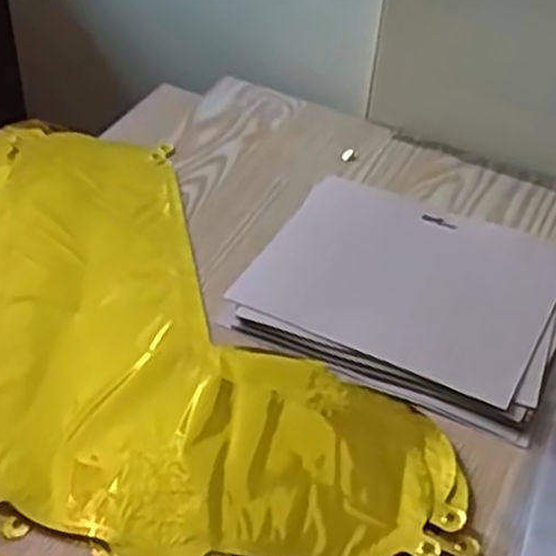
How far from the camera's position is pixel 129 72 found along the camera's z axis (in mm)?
1173

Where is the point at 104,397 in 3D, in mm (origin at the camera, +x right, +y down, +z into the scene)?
(-105, 73, 507)

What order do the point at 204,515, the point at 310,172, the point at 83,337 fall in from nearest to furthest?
1. the point at 204,515
2. the point at 83,337
3. the point at 310,172

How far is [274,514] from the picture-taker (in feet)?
1.475

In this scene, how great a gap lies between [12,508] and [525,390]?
31.1 cm

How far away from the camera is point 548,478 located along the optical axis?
1.600 ft

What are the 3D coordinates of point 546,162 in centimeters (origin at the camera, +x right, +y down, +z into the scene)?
(23.1, -9.9, 76.2)

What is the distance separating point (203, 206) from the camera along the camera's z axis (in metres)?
0.674

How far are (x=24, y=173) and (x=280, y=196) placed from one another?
0.664 ft

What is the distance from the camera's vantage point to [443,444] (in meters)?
0.499

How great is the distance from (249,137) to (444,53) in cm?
17.7

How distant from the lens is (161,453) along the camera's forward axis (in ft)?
1.569

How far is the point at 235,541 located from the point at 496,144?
465 millimetres

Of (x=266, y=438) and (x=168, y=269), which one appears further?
(x=168, y=269)

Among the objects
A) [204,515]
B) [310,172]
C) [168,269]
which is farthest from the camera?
[310,172]

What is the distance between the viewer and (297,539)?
17.39 inches

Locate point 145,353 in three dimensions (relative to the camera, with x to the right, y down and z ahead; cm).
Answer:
(-8.5, 4.9, 54.2)

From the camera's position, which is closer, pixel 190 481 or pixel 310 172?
pixel 190 481

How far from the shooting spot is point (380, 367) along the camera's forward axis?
21.54 inches

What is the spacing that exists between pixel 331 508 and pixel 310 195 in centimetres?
28.8

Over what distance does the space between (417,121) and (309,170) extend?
11.9cm

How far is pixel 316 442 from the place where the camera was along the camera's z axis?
492 millimetres

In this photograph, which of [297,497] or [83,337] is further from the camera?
[83,337]
